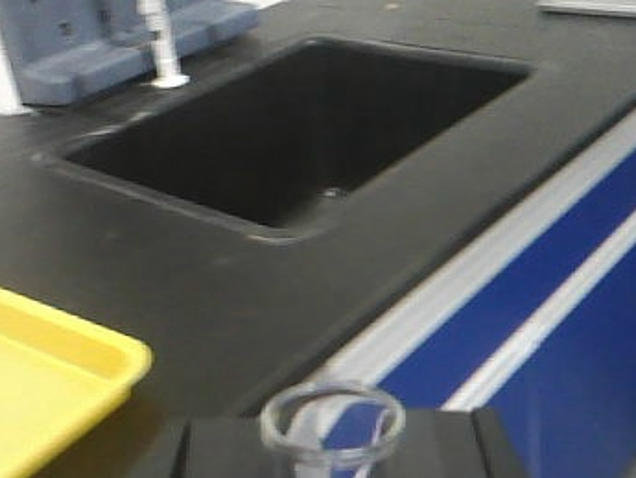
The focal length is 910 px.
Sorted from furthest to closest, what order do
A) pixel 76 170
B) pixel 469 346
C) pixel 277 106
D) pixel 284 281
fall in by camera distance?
pixel 277 106
pixel 76 170
pixel 469 346
pixel 284 281

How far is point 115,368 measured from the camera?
68.7 centimetres

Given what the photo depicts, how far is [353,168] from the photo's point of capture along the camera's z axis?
1.48 m

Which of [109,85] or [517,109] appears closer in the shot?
[517,109]

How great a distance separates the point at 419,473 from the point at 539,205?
919 mm

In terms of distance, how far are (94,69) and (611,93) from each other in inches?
26.71

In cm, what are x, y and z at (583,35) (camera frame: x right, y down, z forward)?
(37.3, -28.5, 128.3)

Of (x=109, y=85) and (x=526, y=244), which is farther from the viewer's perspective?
(x=109, y=85)

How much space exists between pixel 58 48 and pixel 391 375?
74.6 centimetres

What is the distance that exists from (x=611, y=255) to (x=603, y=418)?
0.940 feet

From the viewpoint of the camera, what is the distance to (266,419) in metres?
0.12

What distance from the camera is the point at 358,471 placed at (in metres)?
0.11

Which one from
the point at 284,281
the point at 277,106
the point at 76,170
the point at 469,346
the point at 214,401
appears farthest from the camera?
the point at 277,106

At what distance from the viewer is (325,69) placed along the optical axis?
142.2 cm

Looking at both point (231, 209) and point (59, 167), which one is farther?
point (231, 209)

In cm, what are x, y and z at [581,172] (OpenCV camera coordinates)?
(31.3, -7.9, 107.8)

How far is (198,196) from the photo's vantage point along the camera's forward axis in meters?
1.30

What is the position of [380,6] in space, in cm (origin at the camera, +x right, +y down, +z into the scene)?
(10.6, -39.1, 153.8)

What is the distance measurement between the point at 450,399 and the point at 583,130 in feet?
1.08

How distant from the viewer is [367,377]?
81.5cm

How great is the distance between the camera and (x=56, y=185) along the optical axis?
1038 millimetres

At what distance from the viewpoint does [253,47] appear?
1.42m

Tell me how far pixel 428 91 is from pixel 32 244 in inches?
24.94
